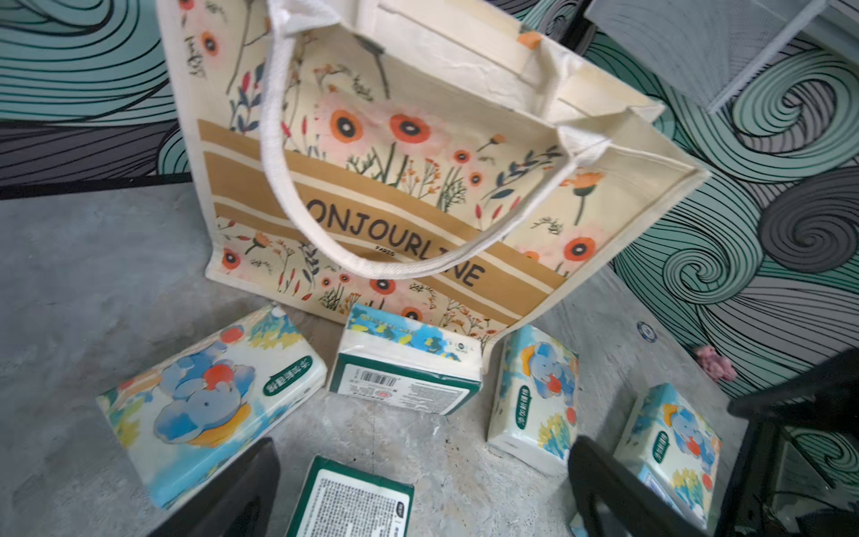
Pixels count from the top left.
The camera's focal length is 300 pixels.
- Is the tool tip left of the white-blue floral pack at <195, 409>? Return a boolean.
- false
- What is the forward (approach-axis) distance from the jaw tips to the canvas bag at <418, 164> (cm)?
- I'd say 19.8 cm.
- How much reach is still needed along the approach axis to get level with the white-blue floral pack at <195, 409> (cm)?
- Approximately 10.1 cm.
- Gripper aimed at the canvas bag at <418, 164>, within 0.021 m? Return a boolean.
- false
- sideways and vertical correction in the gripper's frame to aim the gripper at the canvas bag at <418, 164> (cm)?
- It's 0.4 cm left and 5.1 cm up in the gripper's frame.
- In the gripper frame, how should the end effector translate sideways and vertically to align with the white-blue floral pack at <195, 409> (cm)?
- It's 17.7 cm left and 10.4 cm down.
